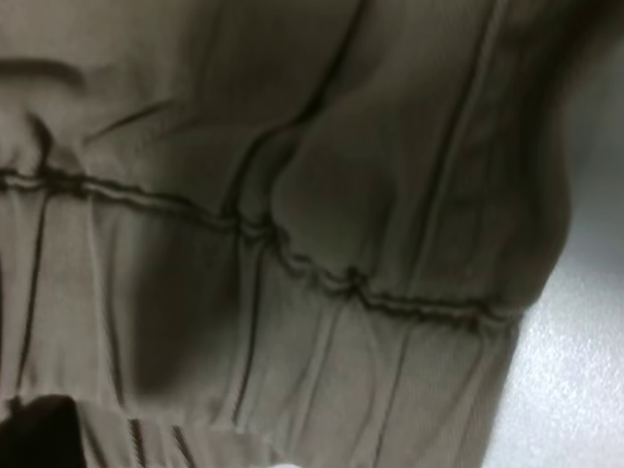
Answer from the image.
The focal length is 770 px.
Between the surface at (x=568, y=75) and the surface at (x=181, y=375), the lens is nearest to the surface at (x=568, y=75).
A straight line from the surface at (x=142, y=416) to the surface at (x=90, y=39) would be 7 cm long.
The distance between the lens and the surface at (x=468, y=1) is 10 cm.
